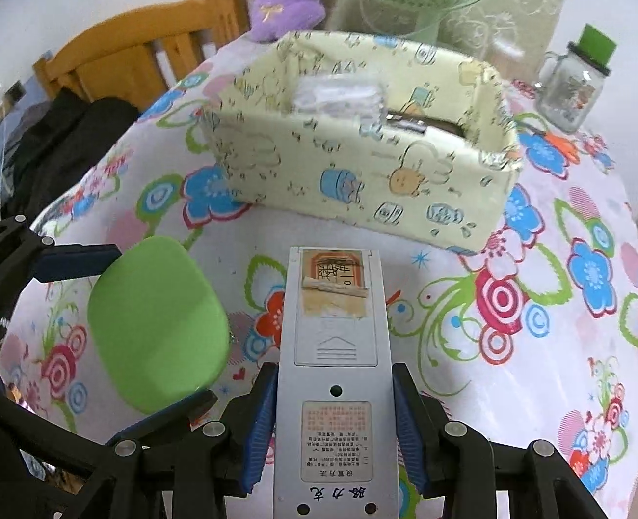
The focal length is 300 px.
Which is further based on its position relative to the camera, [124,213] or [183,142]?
[183,142]

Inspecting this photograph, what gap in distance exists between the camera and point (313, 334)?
0.12 m

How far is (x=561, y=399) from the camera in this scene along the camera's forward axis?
159 millimetres

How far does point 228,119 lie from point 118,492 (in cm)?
18.8

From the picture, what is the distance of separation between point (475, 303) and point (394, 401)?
0.448ft

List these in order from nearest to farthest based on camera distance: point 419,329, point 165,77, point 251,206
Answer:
point 419,329 → point 251,206 → point 165,77

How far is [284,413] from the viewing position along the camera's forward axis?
0.10m

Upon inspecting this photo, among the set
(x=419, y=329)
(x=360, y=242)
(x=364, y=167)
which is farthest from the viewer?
(x=360, y=242)

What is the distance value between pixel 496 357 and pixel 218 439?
0.19m

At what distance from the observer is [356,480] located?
0.08 meters

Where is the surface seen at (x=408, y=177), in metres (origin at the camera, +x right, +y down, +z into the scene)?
(0.051, -0.049, 0.167)

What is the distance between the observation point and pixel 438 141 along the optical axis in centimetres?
14.2

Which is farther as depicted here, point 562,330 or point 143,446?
point 562,330

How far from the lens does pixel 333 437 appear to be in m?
0.09

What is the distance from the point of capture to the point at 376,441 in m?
0.09

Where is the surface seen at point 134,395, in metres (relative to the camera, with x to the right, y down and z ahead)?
(-0.087, 0.060, 0.111)

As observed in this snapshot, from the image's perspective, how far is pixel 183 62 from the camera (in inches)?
22.52

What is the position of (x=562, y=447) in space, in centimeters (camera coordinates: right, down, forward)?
(18.7, 13.8, 14.0)

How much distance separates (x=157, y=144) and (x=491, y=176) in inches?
13.61

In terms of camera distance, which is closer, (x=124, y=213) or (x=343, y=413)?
(x=343, y=413)

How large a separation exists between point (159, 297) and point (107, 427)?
14.6 centimetres

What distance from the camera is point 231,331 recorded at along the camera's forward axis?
0.20 meters

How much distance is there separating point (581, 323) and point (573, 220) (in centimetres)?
12.0
